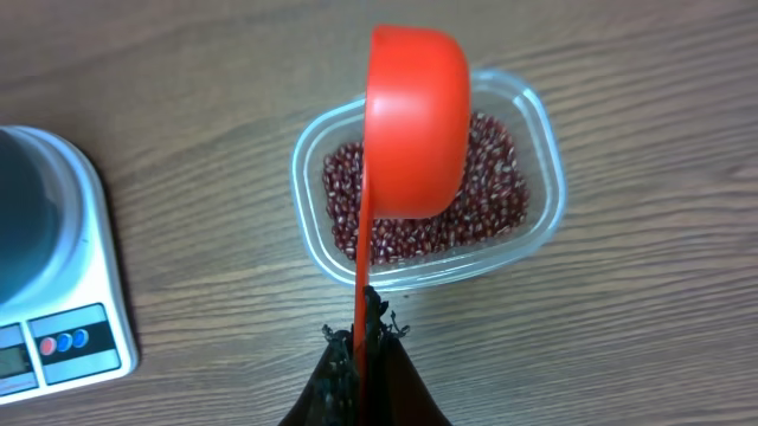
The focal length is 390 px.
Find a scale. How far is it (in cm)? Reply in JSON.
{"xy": [66, 341], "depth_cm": 30.3}
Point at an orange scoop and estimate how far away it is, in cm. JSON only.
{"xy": [419, 90], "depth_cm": 9.9}
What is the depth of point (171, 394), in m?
0.311
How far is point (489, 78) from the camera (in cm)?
22.5
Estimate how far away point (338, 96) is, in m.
0.311
